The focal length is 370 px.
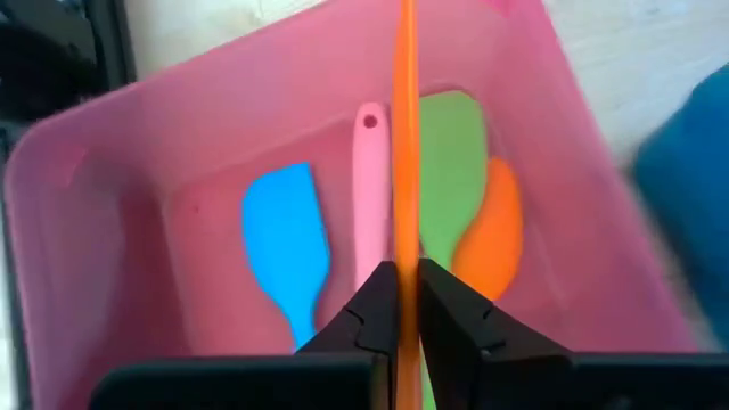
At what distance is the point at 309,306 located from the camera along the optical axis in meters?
0.18

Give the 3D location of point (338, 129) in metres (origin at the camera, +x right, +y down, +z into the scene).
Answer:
(-0.015, -0.043, 0.198)

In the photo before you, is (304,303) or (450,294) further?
(304,303)

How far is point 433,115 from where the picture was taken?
0.606 feet

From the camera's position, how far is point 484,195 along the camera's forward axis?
0.571 feet

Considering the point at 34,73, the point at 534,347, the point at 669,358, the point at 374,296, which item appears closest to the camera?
the point at 669,358

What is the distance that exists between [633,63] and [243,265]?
0.715 feet

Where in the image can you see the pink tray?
[568,171]

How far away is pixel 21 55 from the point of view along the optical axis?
14.9 centimetres

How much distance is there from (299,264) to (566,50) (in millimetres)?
169

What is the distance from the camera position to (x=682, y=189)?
14.7 centimetres

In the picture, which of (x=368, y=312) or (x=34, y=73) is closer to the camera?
(x=368, y=312)

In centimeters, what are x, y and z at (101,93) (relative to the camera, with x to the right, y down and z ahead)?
(-13.5, -5.8, 18.6)

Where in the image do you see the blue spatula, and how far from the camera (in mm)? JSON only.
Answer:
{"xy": [285, 245], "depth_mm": 191}

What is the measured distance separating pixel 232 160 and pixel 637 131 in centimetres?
20.3

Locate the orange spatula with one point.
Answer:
(406, 137)

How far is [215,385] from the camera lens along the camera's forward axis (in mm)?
36

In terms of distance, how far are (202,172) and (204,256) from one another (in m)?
0.05

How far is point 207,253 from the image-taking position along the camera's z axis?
0.20m

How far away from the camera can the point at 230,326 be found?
196 mm
